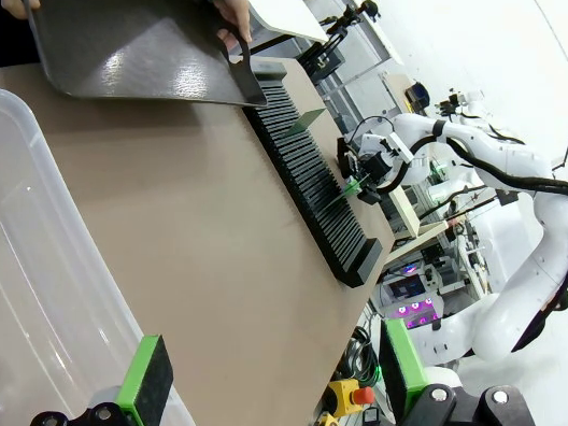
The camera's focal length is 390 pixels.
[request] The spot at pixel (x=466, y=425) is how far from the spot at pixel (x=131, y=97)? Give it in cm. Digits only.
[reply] 44
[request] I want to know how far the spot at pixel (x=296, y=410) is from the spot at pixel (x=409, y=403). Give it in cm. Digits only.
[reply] 46
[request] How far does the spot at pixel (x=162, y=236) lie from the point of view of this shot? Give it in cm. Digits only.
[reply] 44
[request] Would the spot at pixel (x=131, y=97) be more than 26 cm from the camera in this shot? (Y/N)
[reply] Y
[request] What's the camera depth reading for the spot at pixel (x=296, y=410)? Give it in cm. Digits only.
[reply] 50
